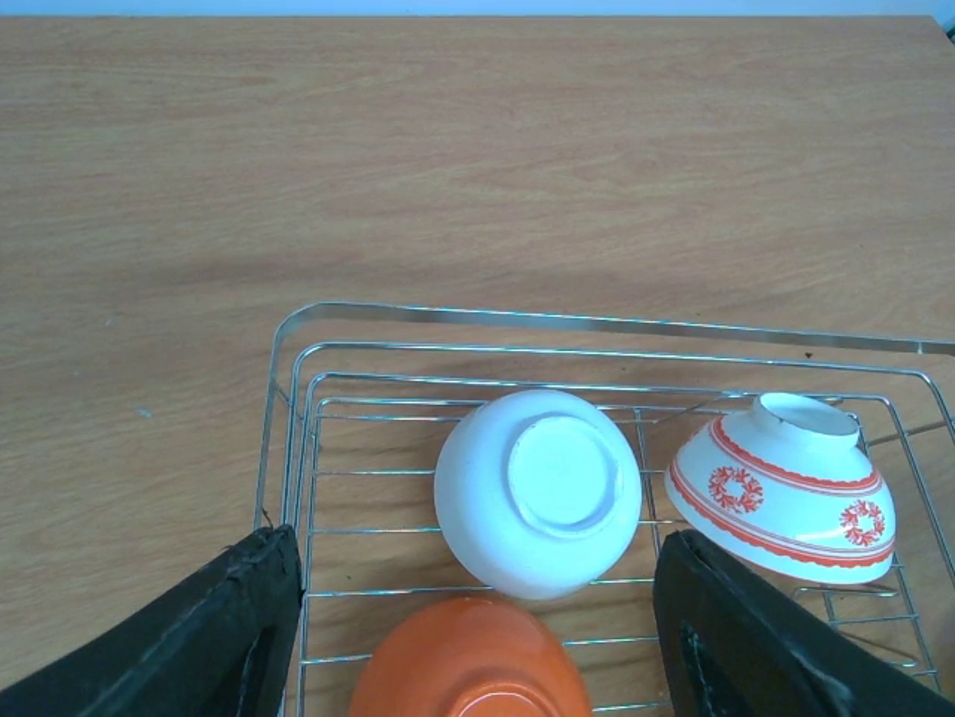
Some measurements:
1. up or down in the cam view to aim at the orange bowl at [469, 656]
down
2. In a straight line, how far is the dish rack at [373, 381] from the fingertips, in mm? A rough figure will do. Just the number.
273
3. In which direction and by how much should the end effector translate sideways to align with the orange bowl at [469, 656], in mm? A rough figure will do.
left 4
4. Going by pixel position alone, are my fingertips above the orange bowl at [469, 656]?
yes
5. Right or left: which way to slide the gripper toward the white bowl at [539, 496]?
right
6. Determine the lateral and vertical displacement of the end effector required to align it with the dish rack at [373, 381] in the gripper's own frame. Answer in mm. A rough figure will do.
left 66, then down 101
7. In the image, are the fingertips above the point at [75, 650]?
yes
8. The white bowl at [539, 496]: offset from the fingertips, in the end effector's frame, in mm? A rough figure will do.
right 28, then down 107, then forward 146
